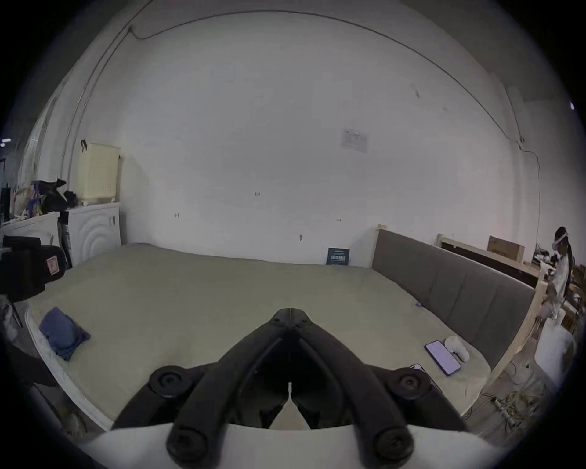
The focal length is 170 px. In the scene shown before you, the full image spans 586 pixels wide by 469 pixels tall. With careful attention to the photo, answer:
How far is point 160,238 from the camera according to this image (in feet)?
3.806

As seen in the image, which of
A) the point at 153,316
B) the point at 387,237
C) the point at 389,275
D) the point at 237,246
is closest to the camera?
the point at 153,316

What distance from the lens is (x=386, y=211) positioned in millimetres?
1268

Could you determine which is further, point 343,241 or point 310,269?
point 343,241

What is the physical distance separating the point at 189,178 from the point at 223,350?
3.896 feet

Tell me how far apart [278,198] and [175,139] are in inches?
38.75

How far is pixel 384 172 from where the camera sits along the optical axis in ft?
3.975

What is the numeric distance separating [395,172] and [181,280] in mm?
1664

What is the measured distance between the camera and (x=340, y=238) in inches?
50.58

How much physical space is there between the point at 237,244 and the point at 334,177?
86.0 cm

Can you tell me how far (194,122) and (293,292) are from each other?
1.404 metres

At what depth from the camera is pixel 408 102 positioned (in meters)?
1.088

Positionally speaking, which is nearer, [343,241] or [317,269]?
[317,269]

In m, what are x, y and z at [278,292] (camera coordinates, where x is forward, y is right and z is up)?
(0.786, -0.070, -0.273)

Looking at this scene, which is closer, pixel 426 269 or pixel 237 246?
pixel 426 269

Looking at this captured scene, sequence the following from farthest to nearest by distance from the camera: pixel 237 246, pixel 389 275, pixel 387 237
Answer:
pixel 237 246, pixel 387 237, pixel 389 275

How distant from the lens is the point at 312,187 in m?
1.204

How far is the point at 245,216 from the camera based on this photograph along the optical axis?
1195mm

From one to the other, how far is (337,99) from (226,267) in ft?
4.922

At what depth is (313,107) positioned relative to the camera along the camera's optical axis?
1091mm

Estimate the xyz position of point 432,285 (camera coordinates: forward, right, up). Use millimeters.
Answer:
(618, 652, -237)

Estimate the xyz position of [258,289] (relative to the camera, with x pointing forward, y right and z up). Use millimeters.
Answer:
(787, -165, -262)

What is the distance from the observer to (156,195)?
3.618 ft
